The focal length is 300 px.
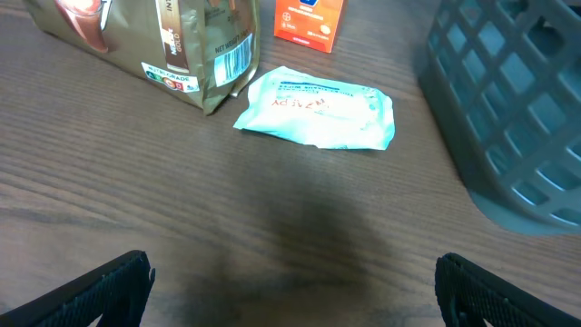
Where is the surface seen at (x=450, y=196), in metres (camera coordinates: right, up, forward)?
(0.128, -0.026, 0.238)

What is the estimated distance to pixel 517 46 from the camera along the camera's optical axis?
168 millimetres

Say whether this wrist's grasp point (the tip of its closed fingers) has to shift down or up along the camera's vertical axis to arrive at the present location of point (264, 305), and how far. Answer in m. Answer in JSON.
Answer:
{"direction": "down", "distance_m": 0.052}

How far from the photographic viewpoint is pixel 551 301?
199mm

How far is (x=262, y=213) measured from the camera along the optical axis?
0.211m

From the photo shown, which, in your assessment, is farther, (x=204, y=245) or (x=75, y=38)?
(x=75, y=38)

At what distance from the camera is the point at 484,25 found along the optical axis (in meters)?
0.199

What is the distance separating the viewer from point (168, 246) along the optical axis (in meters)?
0.191

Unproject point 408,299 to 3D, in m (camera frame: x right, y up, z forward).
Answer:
(0.075, -0.087, 0.189)

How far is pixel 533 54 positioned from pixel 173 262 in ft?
0.781

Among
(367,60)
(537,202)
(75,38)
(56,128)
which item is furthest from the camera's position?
(367,60)

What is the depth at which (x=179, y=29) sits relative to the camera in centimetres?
19.2

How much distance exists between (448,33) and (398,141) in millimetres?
100

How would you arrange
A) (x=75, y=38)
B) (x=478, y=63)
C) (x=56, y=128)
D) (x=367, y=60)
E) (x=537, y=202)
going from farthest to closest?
(x=367, y=60), (x=75, y=38), (x=56, y=128), (x=478, y=63), (x=537, y=202)

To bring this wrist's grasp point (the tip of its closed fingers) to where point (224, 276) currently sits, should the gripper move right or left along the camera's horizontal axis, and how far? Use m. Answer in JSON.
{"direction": "left", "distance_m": 0.042}

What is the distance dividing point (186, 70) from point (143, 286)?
0.168 meters

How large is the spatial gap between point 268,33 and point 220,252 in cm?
25.3

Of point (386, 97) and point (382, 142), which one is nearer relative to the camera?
point (382, 142)

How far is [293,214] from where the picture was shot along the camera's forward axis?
21.4cm

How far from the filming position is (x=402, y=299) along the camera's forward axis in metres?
0.188

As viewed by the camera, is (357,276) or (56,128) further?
(56,128)

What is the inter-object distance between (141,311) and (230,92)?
0.672 feet

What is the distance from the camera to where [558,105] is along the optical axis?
5.53 inches

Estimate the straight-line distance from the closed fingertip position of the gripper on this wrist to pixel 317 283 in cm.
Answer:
10.4

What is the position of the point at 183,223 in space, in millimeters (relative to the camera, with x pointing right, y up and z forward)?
(-74, -41, 201)

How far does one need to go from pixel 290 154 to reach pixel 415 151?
0.369 feet

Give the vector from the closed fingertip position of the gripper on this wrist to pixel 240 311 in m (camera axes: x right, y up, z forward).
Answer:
(-0.030, -0.054, 0.079)
